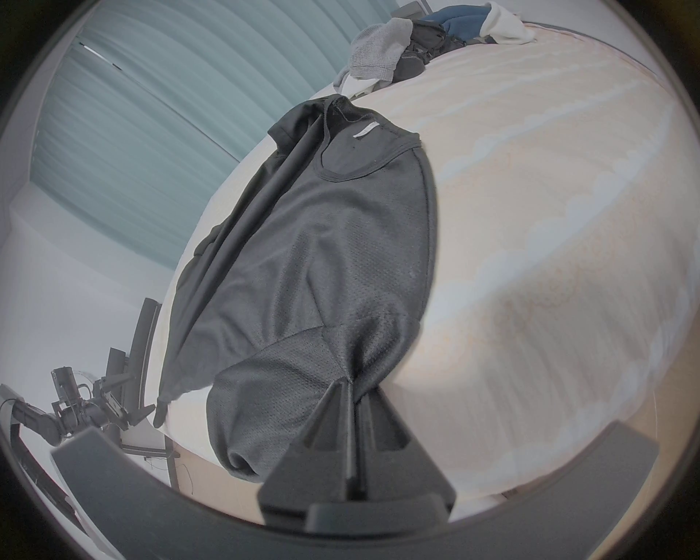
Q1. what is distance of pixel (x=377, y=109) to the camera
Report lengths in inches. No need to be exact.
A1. 8 in, roughly.

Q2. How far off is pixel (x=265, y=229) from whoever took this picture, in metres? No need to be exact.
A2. Close to 0.20 m.

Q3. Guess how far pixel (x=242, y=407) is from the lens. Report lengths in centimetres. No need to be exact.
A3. Somewhere near 10 cm.

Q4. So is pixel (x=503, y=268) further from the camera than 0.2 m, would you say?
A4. no

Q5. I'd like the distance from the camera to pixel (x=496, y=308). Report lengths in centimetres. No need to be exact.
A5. 6 cm, roughly.

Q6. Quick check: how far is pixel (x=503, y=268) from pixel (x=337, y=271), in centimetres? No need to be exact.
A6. It comes to 8 cm.

